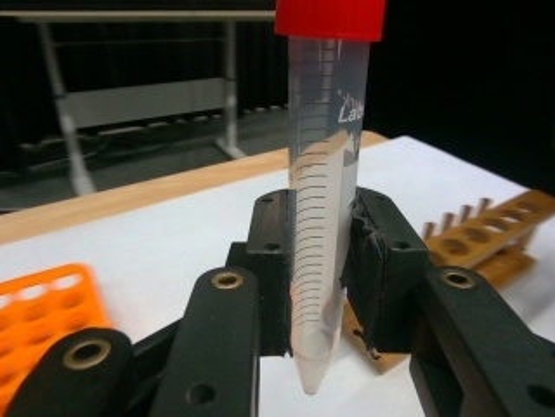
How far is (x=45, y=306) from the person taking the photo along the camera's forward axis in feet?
0.879

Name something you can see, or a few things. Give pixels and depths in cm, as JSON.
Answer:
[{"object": "red-capped tube", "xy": [325, 198], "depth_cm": 8.2}]

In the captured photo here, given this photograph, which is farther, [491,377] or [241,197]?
[241,197]

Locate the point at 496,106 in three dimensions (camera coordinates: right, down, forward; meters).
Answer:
(0.615, -0.284, 1.038)

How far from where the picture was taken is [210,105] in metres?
1.927

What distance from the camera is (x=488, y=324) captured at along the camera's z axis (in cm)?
5.8

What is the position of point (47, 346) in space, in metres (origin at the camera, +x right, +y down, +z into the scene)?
(-0.145, 0.087, 0.239)

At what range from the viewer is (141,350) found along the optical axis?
6.3 centimetres

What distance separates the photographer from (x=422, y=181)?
0.568 m

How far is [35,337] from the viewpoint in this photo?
0.245 m

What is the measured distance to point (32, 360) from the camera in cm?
23.1

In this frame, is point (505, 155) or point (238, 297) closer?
point (238, 297)

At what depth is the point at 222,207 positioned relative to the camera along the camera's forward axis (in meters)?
0.475

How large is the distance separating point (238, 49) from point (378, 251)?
243.3cm

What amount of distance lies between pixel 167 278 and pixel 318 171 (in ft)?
1.036

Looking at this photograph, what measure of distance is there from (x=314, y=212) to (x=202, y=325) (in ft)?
0.121

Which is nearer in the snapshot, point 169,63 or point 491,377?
point 491,377

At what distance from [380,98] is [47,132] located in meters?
1.659
